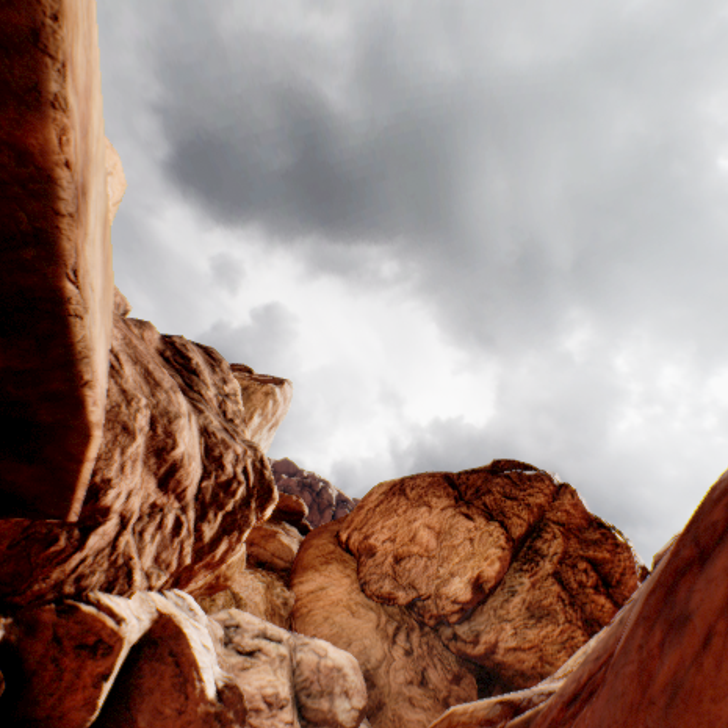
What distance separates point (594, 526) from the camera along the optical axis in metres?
33.0

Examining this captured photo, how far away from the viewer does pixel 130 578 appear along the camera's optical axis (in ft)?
55.6

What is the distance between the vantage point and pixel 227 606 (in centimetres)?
3265

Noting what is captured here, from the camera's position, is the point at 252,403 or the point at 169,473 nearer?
the point at 169,473

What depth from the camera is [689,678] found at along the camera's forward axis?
269cm

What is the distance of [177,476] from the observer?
1935cm

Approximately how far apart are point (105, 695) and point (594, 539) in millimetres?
28426

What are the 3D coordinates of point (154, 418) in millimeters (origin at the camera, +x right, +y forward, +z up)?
(-7251, 18409, -1901)

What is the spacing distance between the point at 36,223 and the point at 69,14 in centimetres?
42

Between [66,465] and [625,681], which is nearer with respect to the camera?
[66,465]

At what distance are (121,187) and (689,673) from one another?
7055 millimetres

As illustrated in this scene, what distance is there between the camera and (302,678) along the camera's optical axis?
2787 centimetres

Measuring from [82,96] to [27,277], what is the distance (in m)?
0.44

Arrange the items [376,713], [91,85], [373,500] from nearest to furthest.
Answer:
[91,85], [376,713], [373,500]

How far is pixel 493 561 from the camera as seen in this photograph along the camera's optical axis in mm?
30730

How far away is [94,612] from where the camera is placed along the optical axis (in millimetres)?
15068

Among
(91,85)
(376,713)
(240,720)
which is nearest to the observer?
(91,85)

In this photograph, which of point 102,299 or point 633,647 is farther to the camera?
point 633,647

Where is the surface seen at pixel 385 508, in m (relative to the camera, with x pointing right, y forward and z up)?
(1.88, 38.97, -11.08)

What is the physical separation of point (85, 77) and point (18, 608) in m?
17.3

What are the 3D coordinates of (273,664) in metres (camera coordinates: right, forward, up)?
(-4.57, 27.09, -15.63)

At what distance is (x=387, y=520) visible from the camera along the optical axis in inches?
1489

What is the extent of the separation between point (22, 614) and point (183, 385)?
421 inches
